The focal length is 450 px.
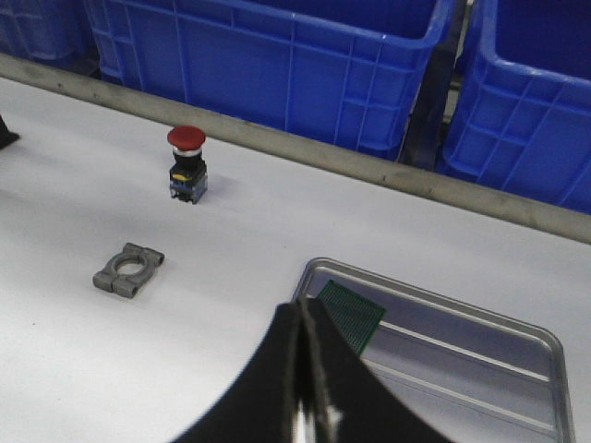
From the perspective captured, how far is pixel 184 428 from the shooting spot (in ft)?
1.053

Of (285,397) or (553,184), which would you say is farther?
(553,184)

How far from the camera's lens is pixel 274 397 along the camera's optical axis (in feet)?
0.239

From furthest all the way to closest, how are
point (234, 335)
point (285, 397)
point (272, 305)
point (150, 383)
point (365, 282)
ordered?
point (365, 282), point (272, 305), point (234, 335), point (150, 383), point (285, 397)

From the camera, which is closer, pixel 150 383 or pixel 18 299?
pixel 150 383

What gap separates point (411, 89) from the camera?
0.498 m

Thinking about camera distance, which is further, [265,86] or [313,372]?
[265,86]

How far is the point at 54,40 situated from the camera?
0.609 m

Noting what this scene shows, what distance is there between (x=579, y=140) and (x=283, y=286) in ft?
1.085

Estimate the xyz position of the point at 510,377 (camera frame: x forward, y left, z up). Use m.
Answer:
(0.379, -0.180, -0.137)

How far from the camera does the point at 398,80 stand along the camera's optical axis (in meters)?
0.479

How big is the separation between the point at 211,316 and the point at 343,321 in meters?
0.115

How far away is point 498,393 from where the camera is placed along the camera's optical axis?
1.204ft

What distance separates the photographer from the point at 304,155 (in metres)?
0.578

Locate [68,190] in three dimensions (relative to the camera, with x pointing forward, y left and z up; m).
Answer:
(0.496, 0.243, 0.022)

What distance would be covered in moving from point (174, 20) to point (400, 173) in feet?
1.032

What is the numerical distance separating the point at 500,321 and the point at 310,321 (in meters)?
0.375

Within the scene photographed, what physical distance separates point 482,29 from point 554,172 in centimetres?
17.1

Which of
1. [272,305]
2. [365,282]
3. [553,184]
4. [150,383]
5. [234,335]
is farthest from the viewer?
[553,184]

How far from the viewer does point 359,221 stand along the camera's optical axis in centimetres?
51.1

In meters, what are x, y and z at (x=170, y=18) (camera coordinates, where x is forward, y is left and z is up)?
(0.516, 0.138, 0.216)

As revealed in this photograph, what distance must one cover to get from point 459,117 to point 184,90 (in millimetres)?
337

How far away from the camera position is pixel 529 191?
522 mm
